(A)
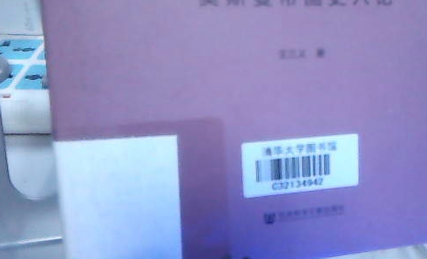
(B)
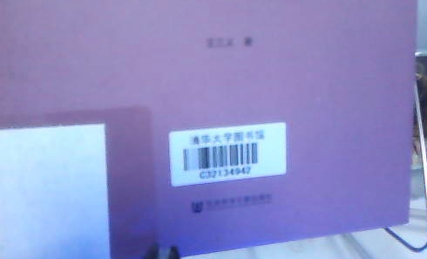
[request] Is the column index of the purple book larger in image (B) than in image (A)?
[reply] no
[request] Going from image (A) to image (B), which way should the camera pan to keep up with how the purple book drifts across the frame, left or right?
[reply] left
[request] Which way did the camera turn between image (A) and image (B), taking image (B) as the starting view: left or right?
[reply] left
